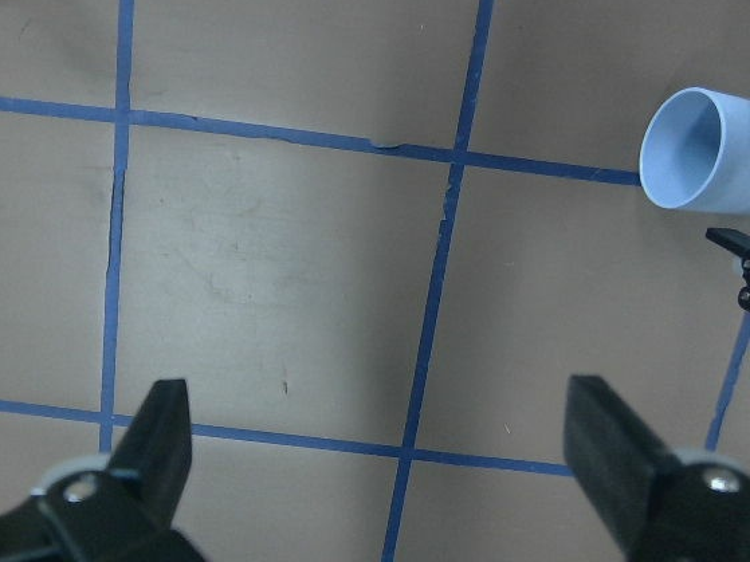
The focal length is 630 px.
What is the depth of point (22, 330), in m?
0.476
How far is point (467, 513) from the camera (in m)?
0.512
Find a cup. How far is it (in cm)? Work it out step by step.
Location: (694, 153)
Endpoints: (694, 87), (694, 209)
Size in pixels = 209 - 87 = 122 px
Physical size ≈ 7.9 cm
Depth = focal length · physical size / size in pixels = 630 · 7.9 / 122 = 40.8 cm
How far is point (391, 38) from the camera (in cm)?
42.8
